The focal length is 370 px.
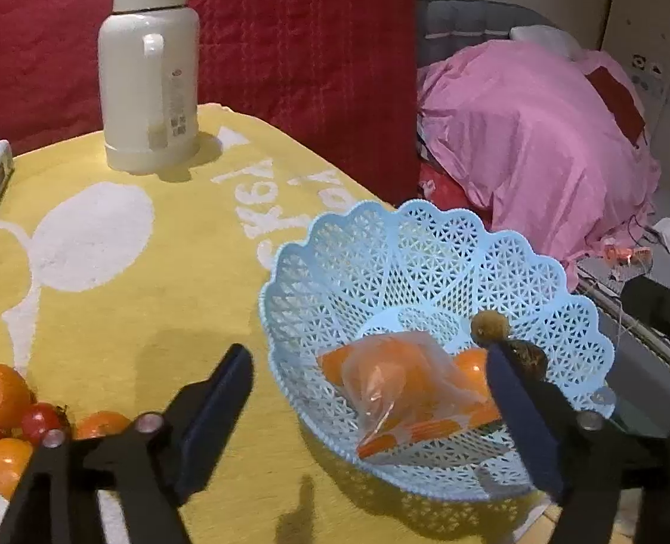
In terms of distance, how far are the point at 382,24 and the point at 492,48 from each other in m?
0.632

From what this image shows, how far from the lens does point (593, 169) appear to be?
0.826 metres

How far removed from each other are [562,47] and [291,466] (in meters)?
2.292

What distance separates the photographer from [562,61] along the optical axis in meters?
1.149

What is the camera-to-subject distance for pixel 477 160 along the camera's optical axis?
3.620ft

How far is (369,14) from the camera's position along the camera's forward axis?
929 millimetres

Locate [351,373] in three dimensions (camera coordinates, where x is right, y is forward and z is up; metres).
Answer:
(0.007, 0.174, -0.050)

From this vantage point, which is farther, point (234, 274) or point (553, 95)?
point (553, 95)

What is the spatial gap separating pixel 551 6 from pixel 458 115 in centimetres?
188.9

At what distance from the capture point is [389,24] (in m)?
0.975

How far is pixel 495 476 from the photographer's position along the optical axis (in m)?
0.145

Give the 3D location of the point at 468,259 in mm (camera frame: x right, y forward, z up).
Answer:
(106, 279, 10)

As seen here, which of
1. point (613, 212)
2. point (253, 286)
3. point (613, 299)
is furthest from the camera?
point (613, 212)

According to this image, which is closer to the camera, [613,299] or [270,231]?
[270,231]

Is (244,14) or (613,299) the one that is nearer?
(244,14)

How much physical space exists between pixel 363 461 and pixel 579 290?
1049 millimetres

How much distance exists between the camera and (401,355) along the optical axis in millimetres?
170

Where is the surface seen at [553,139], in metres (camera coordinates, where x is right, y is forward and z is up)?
(0.622, 0.867, 0.376)

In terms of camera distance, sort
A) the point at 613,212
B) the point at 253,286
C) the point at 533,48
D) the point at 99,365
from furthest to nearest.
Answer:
the point at 533,48, the point at 613,212, the point at 253,286, the point at 99,365

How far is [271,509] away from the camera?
0.155 m

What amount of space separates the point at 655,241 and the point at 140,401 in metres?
1.638

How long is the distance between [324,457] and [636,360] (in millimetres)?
1025

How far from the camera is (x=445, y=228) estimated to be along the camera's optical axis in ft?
0.908
